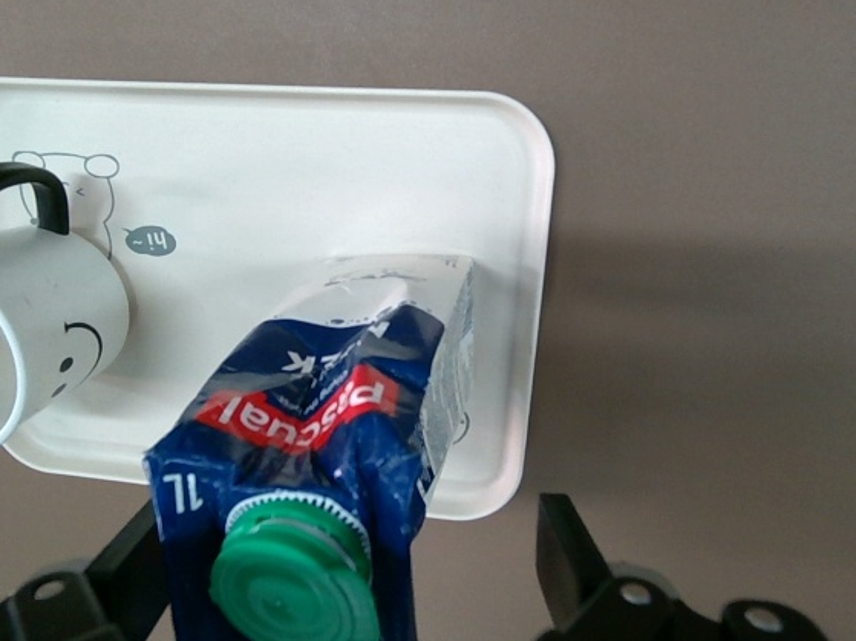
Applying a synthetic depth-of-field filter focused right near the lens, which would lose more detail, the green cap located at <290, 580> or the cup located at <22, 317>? the cup
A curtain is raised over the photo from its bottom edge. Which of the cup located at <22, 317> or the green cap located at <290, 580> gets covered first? the green cap
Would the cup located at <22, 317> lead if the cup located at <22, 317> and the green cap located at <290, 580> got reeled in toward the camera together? no
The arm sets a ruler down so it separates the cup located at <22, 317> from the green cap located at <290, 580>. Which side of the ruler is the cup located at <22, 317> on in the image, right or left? left
